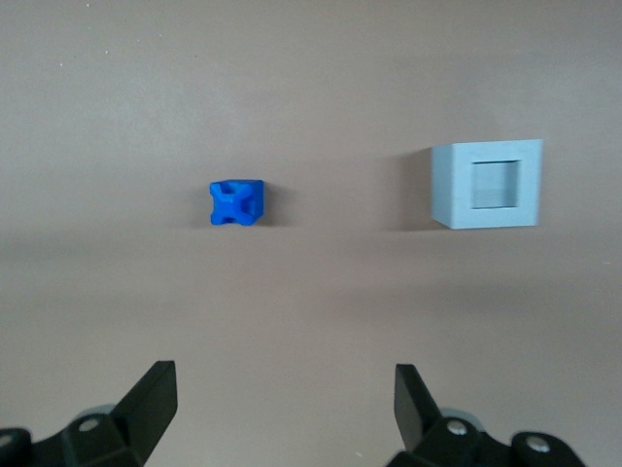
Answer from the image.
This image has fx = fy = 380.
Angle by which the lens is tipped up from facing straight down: 10°
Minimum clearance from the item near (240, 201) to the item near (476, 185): 20.3 centimetres
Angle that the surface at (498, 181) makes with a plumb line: 86°
